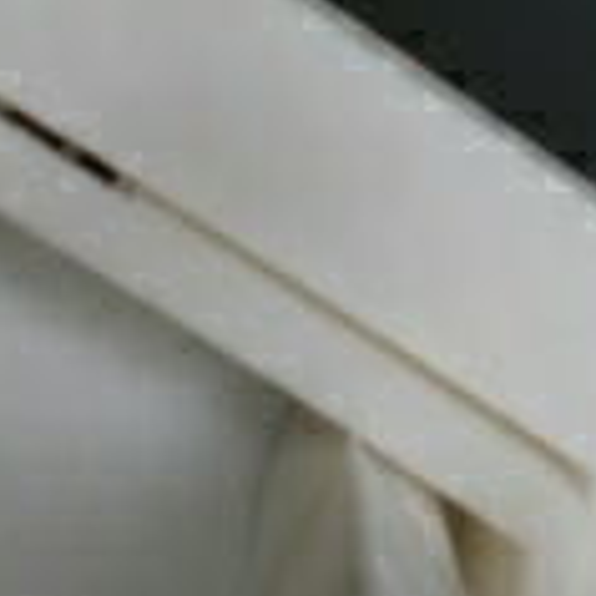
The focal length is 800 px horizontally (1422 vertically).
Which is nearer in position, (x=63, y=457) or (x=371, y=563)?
(x=371, y=563)

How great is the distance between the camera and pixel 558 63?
0.429 feet

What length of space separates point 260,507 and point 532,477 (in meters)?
0.045

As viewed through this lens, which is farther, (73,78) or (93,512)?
(93,512)

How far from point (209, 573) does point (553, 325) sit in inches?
2.48

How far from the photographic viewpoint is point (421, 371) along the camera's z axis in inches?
4.21

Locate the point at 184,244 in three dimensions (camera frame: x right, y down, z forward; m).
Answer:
(-0.015, -0.004, 0.103)

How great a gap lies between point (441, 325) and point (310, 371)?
0.018 meters

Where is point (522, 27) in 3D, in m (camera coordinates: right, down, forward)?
(0.037, -0.025, 0.130)

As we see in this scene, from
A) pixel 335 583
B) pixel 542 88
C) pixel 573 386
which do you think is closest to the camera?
pixel 335 583

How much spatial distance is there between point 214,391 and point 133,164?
3.6cm

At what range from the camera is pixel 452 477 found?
10.9 cm

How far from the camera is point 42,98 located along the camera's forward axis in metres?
0.100

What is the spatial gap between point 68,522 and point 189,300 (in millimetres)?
44

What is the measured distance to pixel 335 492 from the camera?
10.5 cm

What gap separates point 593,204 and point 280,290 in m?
0.043

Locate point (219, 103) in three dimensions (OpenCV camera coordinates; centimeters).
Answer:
(-1.0, -1.4, 10.1)

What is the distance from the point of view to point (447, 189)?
0.103m

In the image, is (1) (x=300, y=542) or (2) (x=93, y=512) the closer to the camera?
(1) (x=300, y=542)

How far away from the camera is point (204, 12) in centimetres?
9.9

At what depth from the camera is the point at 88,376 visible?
13.2 cm

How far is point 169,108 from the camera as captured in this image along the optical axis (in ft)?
0.331

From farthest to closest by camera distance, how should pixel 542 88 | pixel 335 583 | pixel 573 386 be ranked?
1. pixel 542 88
2. pixel 573 386
3. pixel 335 583
